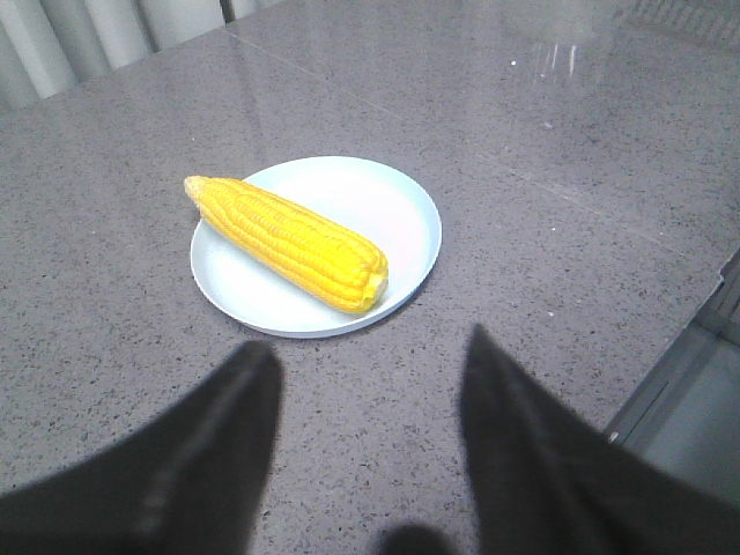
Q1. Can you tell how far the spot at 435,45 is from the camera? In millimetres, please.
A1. around 656 millimetres

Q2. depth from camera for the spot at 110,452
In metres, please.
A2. around 0.076 metres

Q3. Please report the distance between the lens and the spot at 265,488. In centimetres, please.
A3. around 30.7 centimetres

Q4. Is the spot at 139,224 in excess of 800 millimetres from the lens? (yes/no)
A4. no

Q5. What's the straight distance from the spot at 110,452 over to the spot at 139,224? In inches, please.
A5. around 16.8 inches

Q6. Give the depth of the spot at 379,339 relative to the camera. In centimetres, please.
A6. around 37.1 centimetres

